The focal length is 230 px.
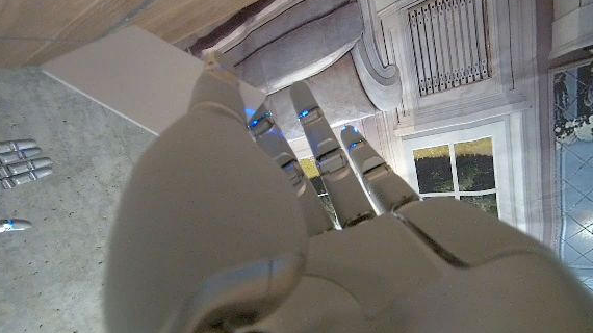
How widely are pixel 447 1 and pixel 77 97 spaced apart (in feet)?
3.582

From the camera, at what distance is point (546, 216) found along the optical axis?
0.550 metres

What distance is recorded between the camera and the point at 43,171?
1.384 feet

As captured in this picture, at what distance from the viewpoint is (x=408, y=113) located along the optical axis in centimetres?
60.8

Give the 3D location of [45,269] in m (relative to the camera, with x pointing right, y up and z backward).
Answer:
(-0.751, -0.282, -0.665)

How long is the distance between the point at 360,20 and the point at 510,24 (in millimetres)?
297

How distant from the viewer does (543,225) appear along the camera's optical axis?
55.6 centimetres

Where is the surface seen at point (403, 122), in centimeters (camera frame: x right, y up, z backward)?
(28.0, 10.6, -62.0)

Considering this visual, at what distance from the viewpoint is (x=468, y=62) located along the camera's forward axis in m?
0.523

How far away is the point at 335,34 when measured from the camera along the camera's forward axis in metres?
0.613

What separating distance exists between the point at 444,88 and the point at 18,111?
1.139 meters

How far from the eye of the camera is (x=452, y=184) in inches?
24.10

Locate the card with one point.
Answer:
(131,80)

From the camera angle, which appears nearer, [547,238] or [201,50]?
[547,238]

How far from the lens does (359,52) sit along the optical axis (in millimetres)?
606

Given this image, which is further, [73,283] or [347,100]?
[73,283]

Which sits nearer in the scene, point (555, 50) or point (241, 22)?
point (555, 50)

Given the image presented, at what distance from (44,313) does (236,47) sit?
3.097ft
